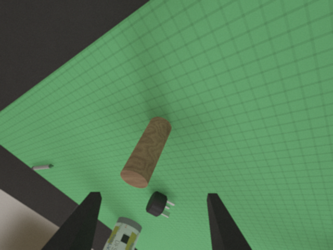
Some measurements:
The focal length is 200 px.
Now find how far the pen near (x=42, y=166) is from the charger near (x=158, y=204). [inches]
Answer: 11 inches
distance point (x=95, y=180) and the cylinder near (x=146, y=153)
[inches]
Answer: 10 inches
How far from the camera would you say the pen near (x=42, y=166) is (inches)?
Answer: 17 inches
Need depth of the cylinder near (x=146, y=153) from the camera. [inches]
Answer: 7 inches
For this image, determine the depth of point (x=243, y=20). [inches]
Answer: 5 inches
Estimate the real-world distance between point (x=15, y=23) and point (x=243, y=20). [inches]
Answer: 51 inches
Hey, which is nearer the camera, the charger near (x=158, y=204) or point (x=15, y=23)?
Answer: the charger near (x=158, y=204)
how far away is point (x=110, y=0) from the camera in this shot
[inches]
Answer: 31 inches
